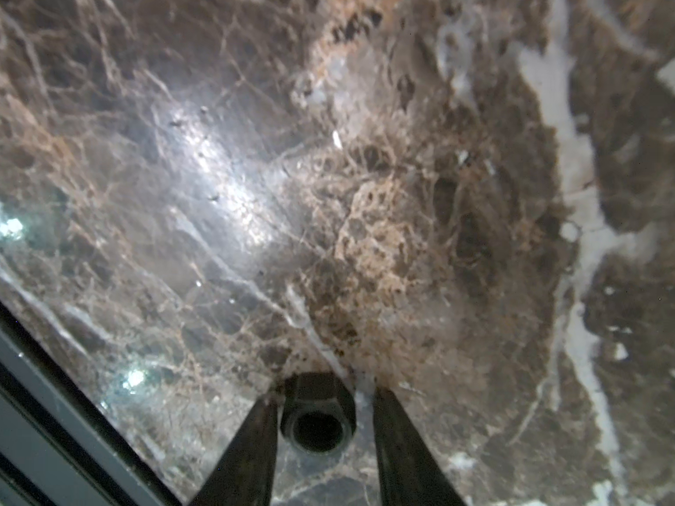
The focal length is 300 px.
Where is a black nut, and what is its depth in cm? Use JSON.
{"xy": [319, 411], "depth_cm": 8.7}
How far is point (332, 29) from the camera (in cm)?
6.8
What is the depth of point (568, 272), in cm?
8.3
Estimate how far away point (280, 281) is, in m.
0.087
